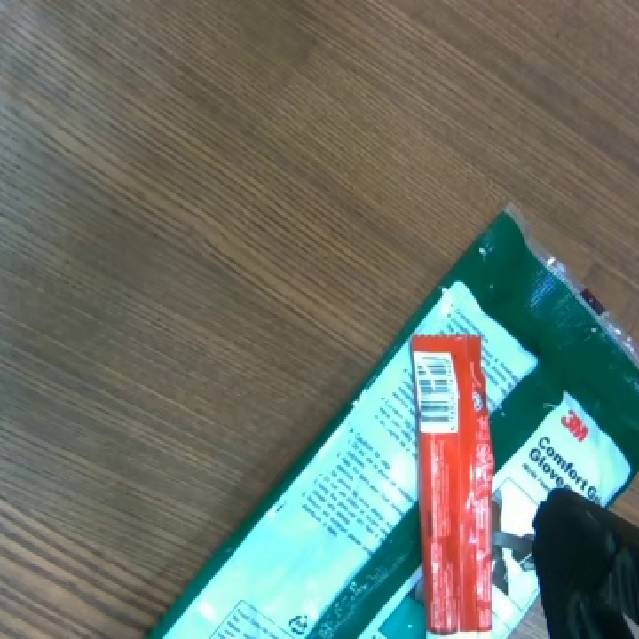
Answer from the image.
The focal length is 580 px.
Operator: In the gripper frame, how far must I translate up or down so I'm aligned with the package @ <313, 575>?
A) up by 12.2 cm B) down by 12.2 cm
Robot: B
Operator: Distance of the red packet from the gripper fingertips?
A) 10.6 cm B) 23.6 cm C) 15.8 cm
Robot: C
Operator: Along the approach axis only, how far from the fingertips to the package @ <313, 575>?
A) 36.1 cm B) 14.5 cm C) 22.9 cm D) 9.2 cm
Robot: D
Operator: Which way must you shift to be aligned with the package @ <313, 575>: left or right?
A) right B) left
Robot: A
